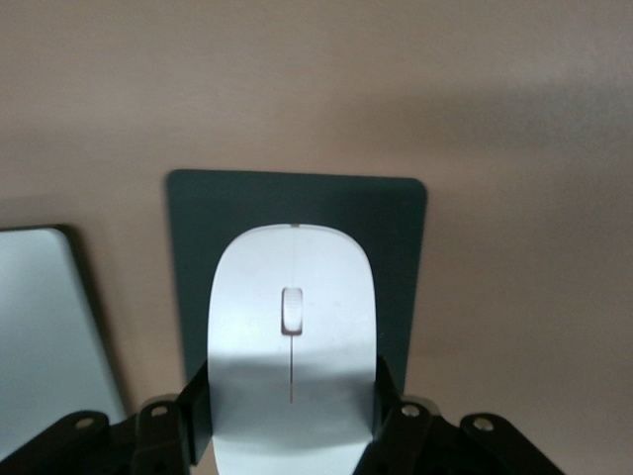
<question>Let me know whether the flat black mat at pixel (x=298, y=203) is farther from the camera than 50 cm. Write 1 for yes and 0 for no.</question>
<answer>0</answer>
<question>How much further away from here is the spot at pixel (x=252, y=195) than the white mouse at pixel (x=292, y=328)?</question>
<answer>11.5 cm</answer>
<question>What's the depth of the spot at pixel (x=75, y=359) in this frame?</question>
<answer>27.8 cm</answer>
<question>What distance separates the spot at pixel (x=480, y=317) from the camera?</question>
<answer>25.6 cm</answer>
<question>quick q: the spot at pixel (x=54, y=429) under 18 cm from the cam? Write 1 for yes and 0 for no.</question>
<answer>1</answer>
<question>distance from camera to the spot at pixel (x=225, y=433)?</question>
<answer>12.8 cm</answer>
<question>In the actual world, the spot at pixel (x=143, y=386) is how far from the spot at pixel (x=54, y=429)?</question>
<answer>20.9 cm</answer>
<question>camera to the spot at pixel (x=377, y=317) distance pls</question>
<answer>26.3 cm</answer>
